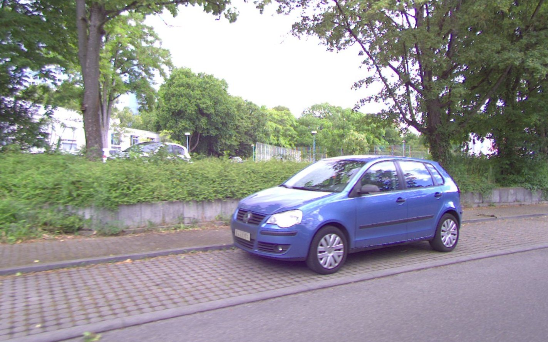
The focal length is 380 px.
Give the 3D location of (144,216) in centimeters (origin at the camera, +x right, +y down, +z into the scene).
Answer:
(-232, 79, 666)

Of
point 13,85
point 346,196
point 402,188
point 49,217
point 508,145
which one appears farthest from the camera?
point 508,145

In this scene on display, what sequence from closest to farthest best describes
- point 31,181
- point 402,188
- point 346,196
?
point 346,196
point 402,188
point 31,181

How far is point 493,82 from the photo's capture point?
12.6 metres

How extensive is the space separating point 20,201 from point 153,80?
2813cm

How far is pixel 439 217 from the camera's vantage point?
6.13 metres

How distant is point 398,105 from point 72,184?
1030cm

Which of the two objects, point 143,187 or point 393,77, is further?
point 393,77

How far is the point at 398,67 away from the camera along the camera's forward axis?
43.3ft

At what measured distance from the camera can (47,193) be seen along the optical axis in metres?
6.61

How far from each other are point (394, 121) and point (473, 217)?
4.96 m

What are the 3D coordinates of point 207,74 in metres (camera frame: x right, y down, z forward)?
(-11.11, -15.47, 61.71)

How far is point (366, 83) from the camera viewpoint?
41.3ft

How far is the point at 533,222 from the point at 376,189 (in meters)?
5.72

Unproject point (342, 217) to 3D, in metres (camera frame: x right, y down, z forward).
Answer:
(0.86, 0.56, 4.89)

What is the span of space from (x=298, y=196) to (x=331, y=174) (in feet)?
3.95

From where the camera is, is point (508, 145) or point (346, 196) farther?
point (508, 145)

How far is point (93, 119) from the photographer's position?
9.87 meters

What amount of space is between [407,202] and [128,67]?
33380 mm

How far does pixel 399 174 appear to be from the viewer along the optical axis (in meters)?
5.77

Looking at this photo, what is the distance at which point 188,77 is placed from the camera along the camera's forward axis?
55.9 metres

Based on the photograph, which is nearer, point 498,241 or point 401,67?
point 498,241

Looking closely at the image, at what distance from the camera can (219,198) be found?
302 inches
